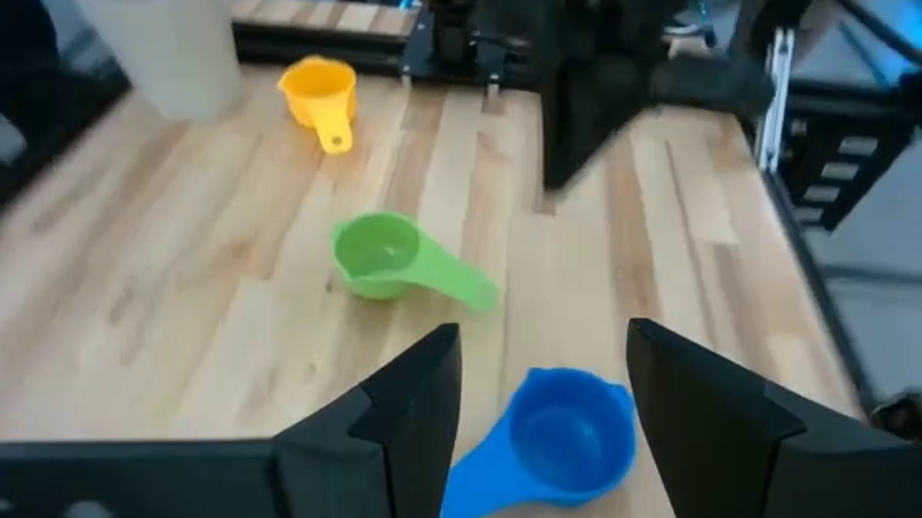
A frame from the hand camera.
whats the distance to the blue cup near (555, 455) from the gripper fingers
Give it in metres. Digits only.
0.257

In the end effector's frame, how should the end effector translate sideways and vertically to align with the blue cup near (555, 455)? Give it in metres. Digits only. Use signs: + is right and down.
[0.029, 0.187]

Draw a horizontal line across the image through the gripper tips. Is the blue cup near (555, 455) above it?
no

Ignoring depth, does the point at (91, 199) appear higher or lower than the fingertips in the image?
higher

